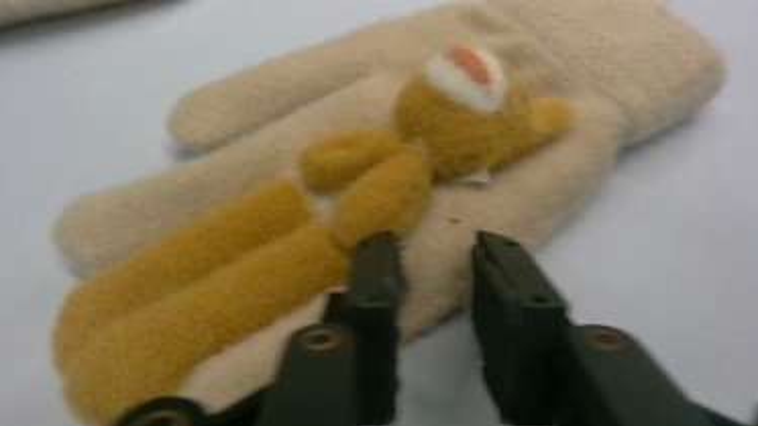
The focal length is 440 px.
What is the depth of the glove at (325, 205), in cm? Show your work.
Actual size ≈ 19.3 cm
Opposite edges: (69, 299), (721, 61)
Apparent size = √((721 − 69)² + (299 − 61)²) = 694 px
Depth = focal length × actual size ÷ apparent size = 440 × 19.3 ÷ 694 = 12.2 cm
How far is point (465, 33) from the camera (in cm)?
14.5
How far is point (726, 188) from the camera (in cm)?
13.5
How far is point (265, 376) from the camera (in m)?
0.080
